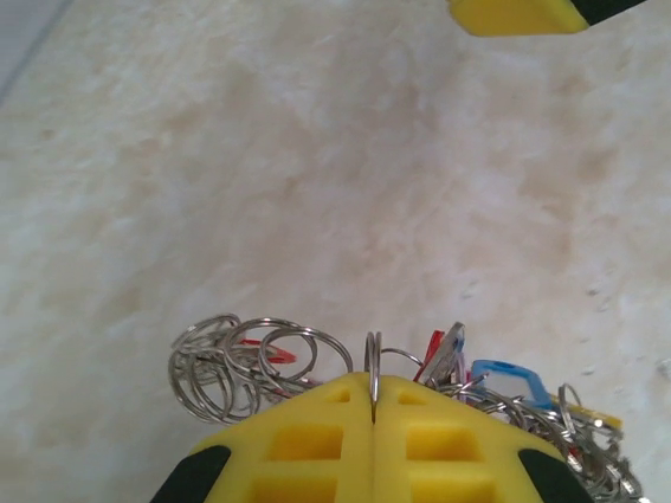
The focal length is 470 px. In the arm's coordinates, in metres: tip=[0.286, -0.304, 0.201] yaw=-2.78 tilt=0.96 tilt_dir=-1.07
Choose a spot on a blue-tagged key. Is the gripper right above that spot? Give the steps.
Blue-tagged key: pixel (509, 379)
Where the gripper would land: (439, 446)
Gap right in the picture ≈ 0.042 m
Gap up in the picture ≈ 0.033 m
Picture right, in the arm's axes = (cos(yaw), sin(yaw)) = (cos(-2.78), sin(-2.78)) = (-0.935, -0.354)
Picture up, in the arm's axes = (-sin(yaw), cos(yaw)) = (0.354, -0.935)
Move = gap right × picture right + gap up × picture up = 0.042 × (-0.935, -0.354) + 0.033 × (0.354, -0.935) = (-0.028, -0.046) m
New position = tip + move = (0.286, -0.304) + (-0.028, -0.046) = (0.258, -0.350) m
Distance to move = √((-0.028)² + (-0.046)²) = 0.054 m
Lined up (within 0.02 m)? 0.054 ≥ 0.02, so no
